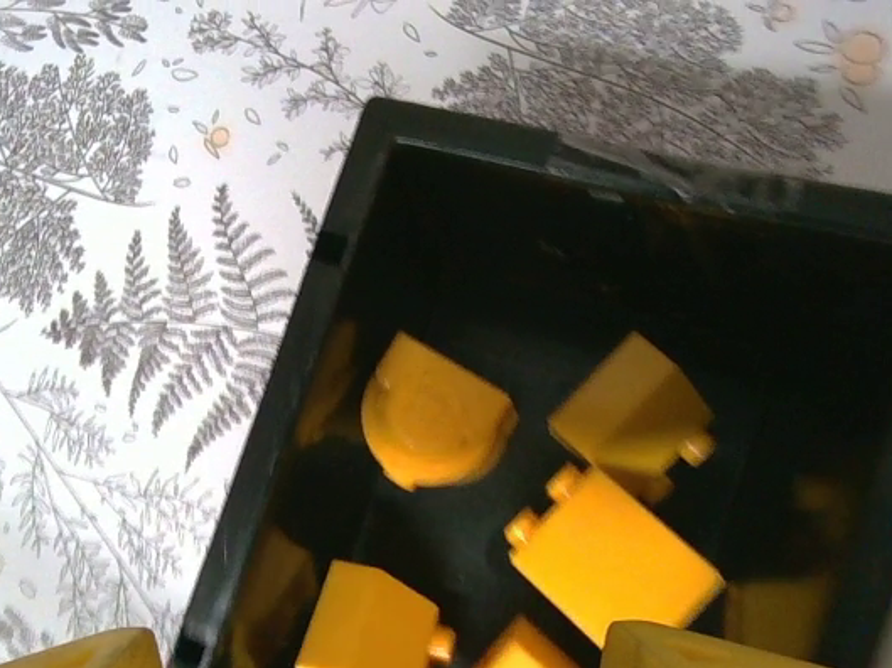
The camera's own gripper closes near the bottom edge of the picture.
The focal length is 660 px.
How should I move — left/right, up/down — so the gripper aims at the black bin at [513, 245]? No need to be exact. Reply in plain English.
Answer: Needs 4 centimeters right and 4 centimeters up to point at the black bin.
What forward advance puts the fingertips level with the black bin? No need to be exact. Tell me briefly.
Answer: 10 centimeters forward.
